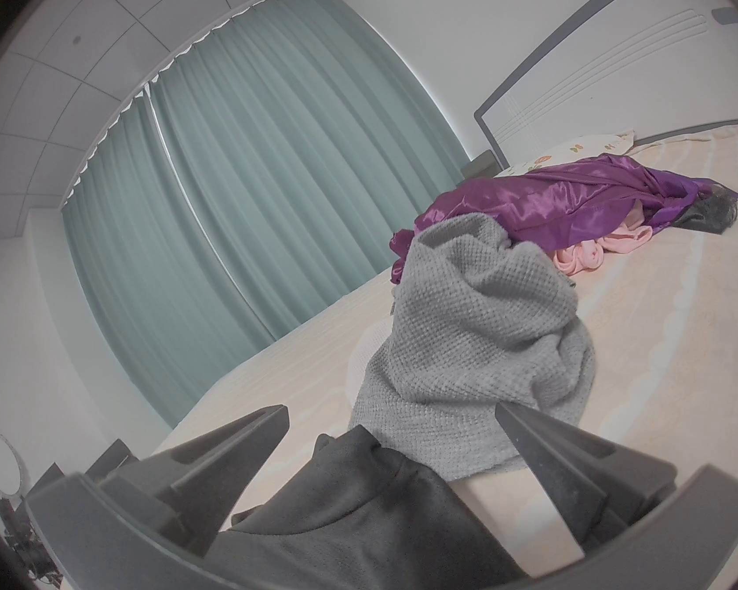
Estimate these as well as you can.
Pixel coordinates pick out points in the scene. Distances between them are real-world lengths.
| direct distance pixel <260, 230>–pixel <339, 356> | 1191 millimetres. |
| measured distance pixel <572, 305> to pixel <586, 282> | 123 millimetres. |
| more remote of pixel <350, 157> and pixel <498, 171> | Pixel <350, 157>. |
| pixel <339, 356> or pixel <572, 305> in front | Pixel <572, 305>. |
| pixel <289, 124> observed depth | 1149 millimetres. |
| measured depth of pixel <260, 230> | 1287 millimetres. |
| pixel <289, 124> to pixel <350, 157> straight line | 445 millimetres. |
